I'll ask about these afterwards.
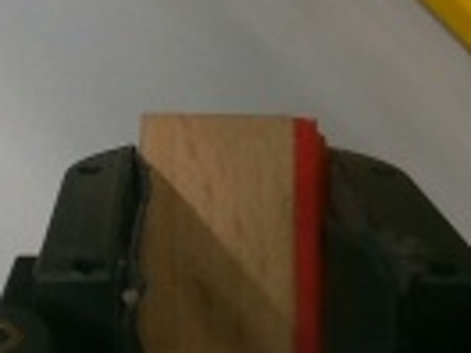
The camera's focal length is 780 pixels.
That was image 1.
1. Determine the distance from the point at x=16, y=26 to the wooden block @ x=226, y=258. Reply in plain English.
Looks like 18.6cm.
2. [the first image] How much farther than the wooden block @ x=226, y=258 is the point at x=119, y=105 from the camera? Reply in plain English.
The point at x=119, y=105 is 15.7cm farther back.
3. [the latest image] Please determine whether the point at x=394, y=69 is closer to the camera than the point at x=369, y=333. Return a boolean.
False
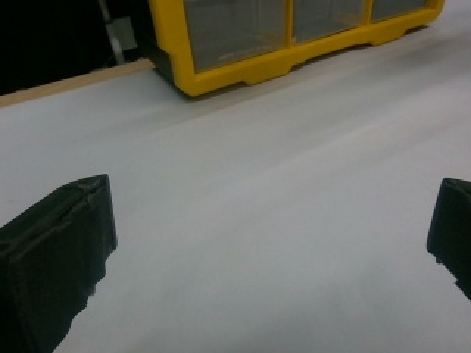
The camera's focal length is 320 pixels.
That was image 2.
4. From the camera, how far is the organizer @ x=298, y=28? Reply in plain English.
Somewhere near 35.5cm.
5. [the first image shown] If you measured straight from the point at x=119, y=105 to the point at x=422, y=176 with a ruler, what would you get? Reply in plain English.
Roughly 10.0cm.
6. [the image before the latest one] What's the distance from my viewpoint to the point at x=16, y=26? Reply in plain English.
Approximately 25.5cm.
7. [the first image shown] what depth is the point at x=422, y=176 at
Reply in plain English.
The depth is 25.6cm.
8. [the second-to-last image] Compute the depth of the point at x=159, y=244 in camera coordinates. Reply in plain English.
Roughly 9.5cm.
